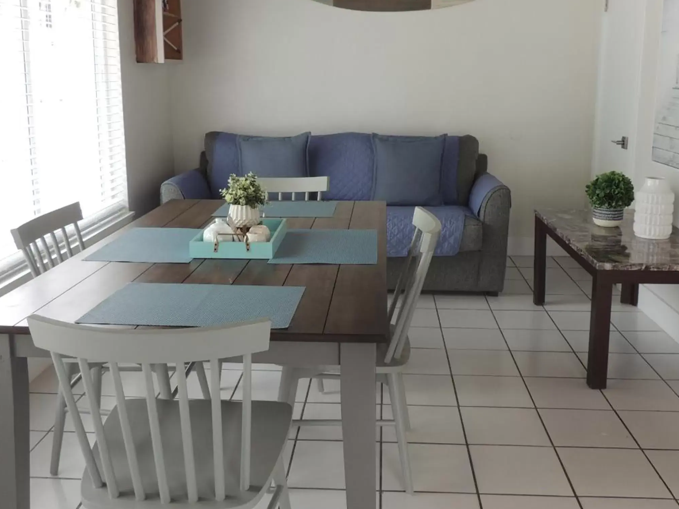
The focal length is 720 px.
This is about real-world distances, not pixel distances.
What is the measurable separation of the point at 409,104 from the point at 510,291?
1569 mm

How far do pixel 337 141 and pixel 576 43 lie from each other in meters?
1.83

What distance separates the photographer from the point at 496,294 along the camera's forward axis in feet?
14.3

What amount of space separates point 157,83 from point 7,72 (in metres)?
1.85

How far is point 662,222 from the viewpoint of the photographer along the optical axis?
11.1 feet

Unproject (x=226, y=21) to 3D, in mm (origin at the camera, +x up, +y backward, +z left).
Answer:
(1669, -5042, 809)

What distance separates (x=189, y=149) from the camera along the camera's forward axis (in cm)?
528

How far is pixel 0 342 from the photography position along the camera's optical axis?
1.77m

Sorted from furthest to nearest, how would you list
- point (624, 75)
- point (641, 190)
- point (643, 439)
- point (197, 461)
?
point (624, 75), point (641, 190), point (643, 439), point (197, 461)

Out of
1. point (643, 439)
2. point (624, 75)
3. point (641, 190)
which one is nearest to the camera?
point (643, 439)

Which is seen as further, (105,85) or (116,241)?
(105,85)

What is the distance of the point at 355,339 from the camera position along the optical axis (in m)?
1.65

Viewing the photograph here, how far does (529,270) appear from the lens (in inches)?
193

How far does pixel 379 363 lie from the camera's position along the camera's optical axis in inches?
89.4

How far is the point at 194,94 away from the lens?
517 cm

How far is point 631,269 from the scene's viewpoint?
302 cm

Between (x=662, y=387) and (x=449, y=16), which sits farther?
(x=449, y=16)

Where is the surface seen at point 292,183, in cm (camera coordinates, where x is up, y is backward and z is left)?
(34, -344, 22)

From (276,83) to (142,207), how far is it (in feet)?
4.40

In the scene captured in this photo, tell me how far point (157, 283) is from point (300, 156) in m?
2.73

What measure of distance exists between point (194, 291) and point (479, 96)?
3598mm

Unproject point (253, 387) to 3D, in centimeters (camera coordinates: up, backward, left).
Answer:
(-58, -319, 38)

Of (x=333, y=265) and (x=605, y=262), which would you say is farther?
(x=605, y=262)
